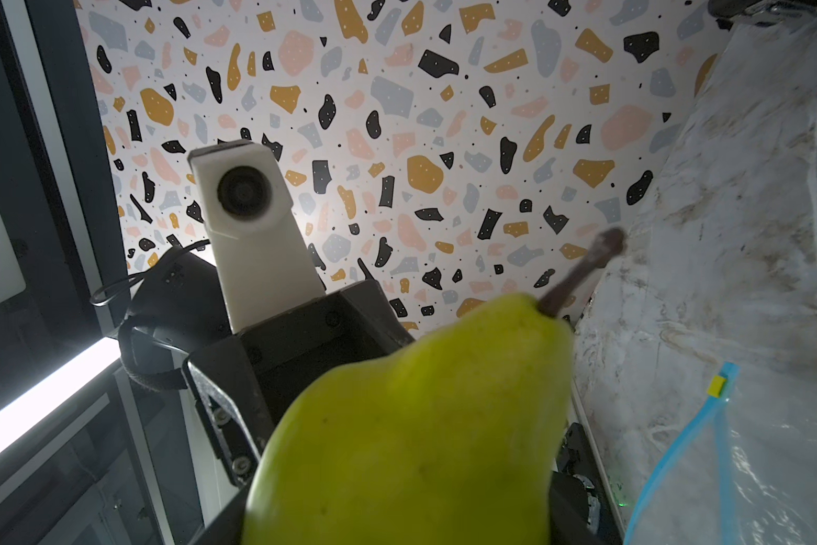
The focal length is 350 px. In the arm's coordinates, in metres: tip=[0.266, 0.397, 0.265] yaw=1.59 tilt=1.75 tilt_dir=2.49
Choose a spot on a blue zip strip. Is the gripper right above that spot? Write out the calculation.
Blue zip strip: at (717, 441)
Where the gripper would land: right of the image
Error right in the image ~ 0.059 m (as if seen from straight overhead; perspective puts the point's pixel left of the landing spot)
Error up in the image ~ 0.192 m
Image right, in the arm's axes = (cos(yaw), sin(yaw)) = (cos(1.59), sin(1.59)) = (-0.019, 1.000)
Image up, in the arm's axes = (-sin(yaw), cos(yaw)) = (-1.000, -0.019)
Move = error right * image right + error up * image up = 0.059 * (-0.019, 1.000) + 0.192 * (-1.000, -0.019) = (-0.193, 0.055) m
New position = tip + move = (0.266, 0.397) + (-0.193, 0.055) = (0.073, 0.452) m
Length of the move = sqrt((-0.193)**2 + 0.055**2) = 0.201 m
Lined up (within 0.02 m)? 0.201 >= 0.02, so no
